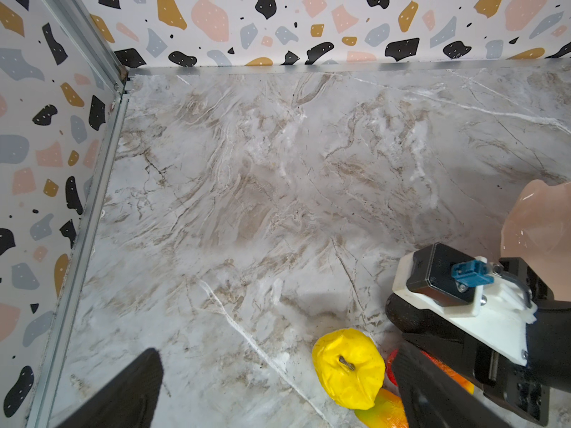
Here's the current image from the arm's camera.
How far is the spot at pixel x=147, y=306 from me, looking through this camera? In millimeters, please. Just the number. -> 291
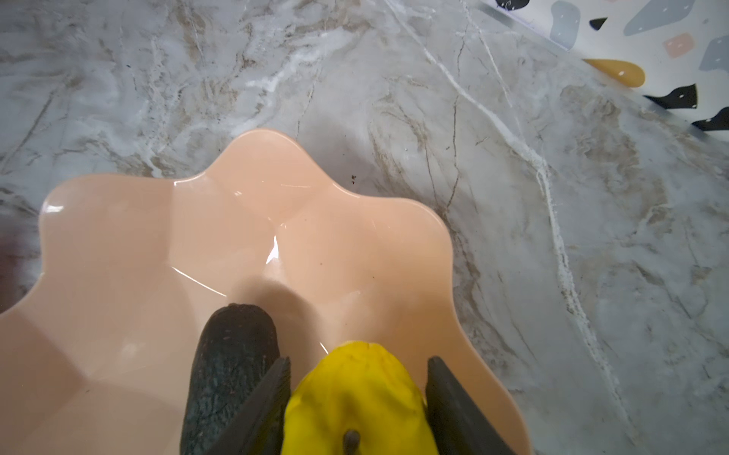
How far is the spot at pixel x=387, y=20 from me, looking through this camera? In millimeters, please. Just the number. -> 246
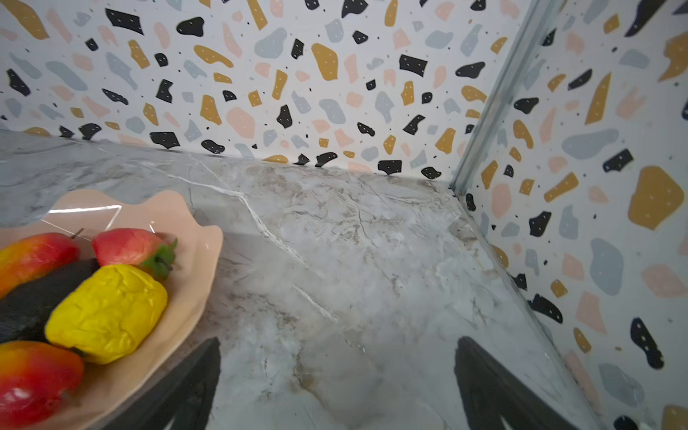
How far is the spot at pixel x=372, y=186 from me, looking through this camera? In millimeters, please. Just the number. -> 490
